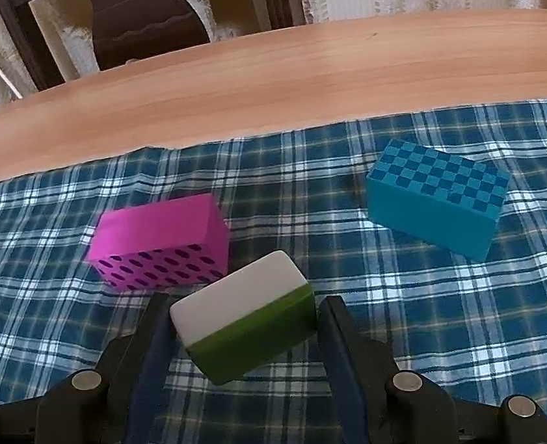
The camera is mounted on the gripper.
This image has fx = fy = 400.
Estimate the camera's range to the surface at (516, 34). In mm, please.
About 273 mm from the camera.

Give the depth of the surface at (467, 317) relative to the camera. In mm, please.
Maybe 143 mm.

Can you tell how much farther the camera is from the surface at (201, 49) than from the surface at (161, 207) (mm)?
It's 182 mm deeper.

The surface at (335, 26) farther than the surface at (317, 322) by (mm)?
I'd say 220 mm.

